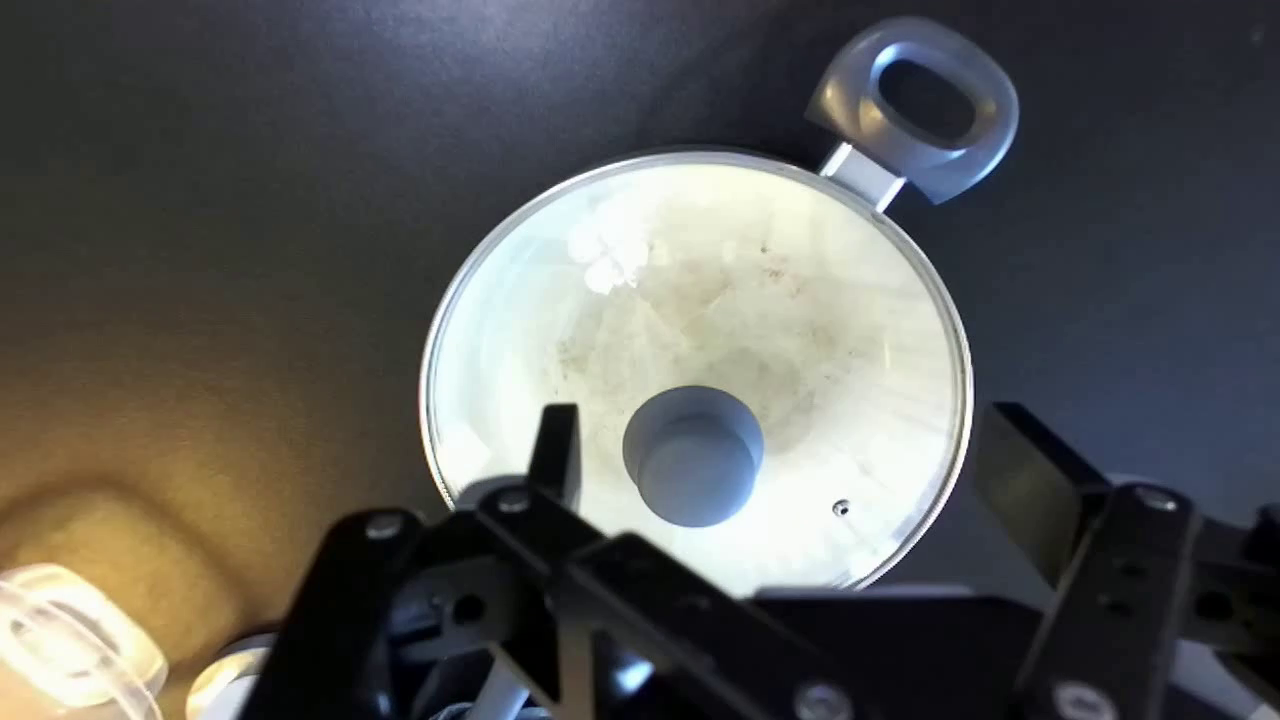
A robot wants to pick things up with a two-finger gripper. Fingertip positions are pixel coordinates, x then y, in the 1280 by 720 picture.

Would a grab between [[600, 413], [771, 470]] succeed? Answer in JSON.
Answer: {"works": true}

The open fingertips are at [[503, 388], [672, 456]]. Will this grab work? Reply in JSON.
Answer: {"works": false, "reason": "finger_hits_object"}

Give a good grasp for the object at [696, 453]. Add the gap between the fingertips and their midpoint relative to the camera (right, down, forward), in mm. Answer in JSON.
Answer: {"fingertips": [[599, 442], [784, 434]], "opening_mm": 86, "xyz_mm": [22, 36, 342]}

